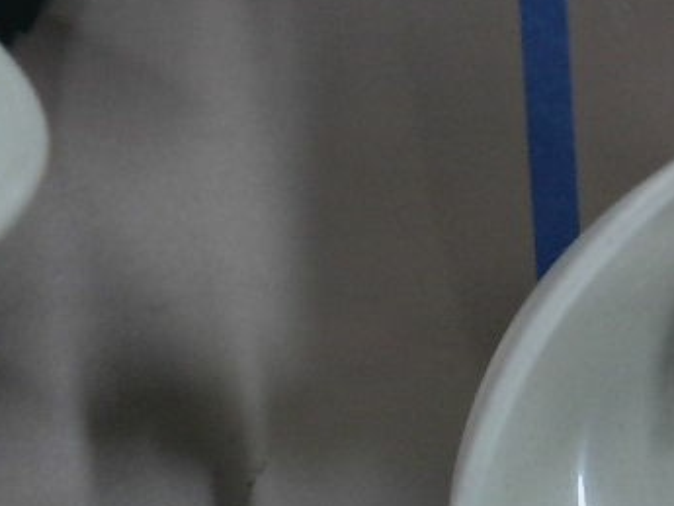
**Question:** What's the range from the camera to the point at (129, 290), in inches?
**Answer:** 7.5 inches.

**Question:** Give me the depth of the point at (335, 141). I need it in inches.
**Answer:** 7.4 inches.

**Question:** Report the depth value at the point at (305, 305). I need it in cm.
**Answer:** 19.2 centimetres.

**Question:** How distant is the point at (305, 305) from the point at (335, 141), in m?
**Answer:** 0.034 metres.

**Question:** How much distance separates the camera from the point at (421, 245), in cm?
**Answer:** 19.2 centimetres.

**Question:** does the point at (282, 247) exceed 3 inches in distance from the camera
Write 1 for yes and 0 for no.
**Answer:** 1

